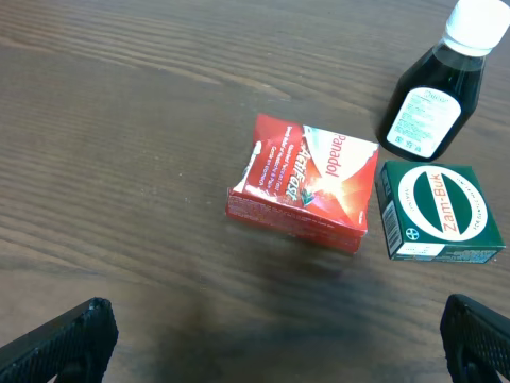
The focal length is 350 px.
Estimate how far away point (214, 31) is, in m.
0.346
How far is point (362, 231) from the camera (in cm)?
20.0
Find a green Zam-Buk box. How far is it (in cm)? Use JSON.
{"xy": [439, 218], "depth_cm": 21.1}
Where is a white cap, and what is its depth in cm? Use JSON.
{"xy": [481, 17], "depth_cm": 18.6}
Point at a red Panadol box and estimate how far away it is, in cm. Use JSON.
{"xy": [302, 192], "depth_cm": 20.7}
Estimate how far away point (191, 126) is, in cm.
27.1
